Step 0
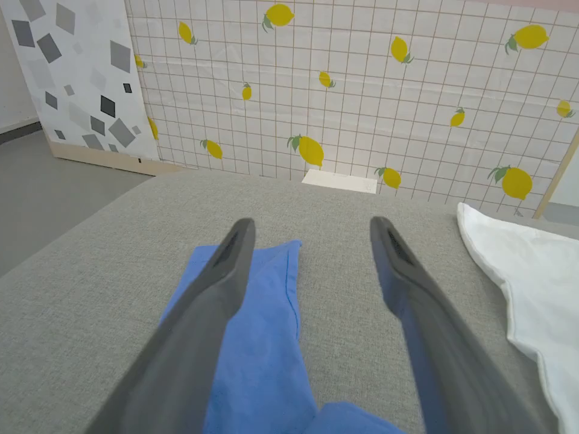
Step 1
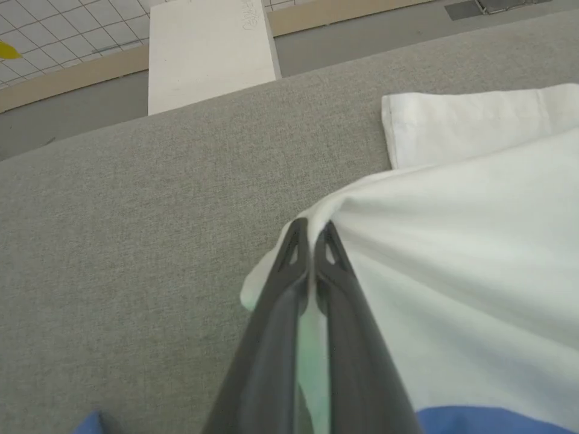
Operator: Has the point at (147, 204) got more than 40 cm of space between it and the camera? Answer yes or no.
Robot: no
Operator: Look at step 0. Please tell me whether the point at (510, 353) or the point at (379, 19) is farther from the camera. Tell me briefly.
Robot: The point at (379, 19) sits farther back.
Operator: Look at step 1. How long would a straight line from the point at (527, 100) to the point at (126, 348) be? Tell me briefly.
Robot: Looks like 26.5 cm.
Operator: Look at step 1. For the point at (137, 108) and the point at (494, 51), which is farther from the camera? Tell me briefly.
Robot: That would be the point at (137, 108).
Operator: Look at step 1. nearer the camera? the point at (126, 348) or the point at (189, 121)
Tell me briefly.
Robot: Closer: the point at (126, 348)
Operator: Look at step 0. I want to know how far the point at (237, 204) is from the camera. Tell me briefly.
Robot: The point at (237, 204) sits about 37.3 cm away.
